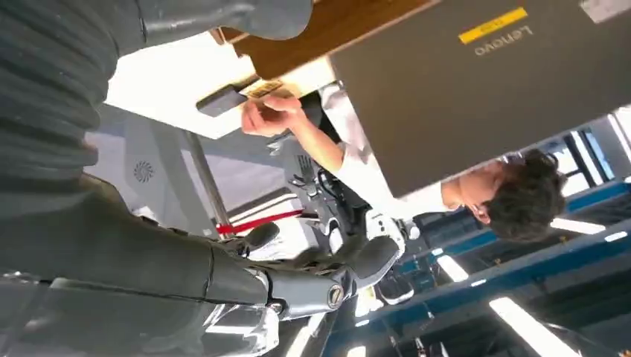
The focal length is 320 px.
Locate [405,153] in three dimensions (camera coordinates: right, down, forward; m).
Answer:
(0.097, -0.029, 0.347)

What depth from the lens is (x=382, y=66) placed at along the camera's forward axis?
14.89 inches

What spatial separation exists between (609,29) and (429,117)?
191 millimetres

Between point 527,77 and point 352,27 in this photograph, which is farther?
point 527,77

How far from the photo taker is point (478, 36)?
0.354 metres

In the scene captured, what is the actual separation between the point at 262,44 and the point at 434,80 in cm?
22.2

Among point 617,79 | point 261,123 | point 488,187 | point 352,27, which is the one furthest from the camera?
point 488,187

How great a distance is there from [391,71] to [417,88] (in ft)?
0.121

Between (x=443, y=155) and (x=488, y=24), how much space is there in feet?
0.522

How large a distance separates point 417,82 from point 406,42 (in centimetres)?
5.6

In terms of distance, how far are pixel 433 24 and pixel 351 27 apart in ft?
0.729

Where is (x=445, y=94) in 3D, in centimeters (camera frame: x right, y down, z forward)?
(14.1, -9.4, 35.0)

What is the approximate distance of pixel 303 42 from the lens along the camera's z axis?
209 mm

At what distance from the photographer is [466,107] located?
34.1 cm

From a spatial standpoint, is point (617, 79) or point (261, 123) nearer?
point (617, 79)

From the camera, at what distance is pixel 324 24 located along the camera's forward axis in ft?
0.683

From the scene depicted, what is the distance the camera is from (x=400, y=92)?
365 mm

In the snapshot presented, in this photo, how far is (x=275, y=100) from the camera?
560mm

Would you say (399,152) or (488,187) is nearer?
(399,152)

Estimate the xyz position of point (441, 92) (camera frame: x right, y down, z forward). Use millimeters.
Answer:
(138, -97, 352)

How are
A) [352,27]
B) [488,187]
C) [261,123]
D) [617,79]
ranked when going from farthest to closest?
[488,187] → [261,123] → [617,79] → [352,27]

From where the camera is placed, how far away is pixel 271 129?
0.585 m

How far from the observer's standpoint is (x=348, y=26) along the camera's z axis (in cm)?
20.4
